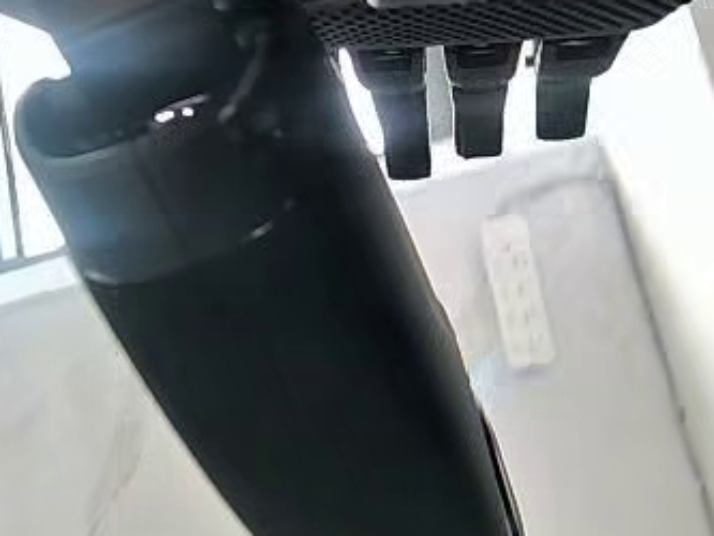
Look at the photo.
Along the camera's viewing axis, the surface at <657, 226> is 0.61 m out.
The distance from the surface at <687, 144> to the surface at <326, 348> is 0.43 m.
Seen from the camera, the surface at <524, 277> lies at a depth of 0.87 m.
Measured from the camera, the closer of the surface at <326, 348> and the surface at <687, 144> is the surface at <326, 348>.
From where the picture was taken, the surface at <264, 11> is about 0.06 m away.
